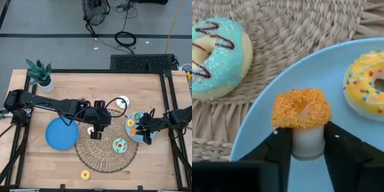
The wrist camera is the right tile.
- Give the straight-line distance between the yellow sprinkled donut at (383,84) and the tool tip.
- approx 56 mm
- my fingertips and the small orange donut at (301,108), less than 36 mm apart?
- yes
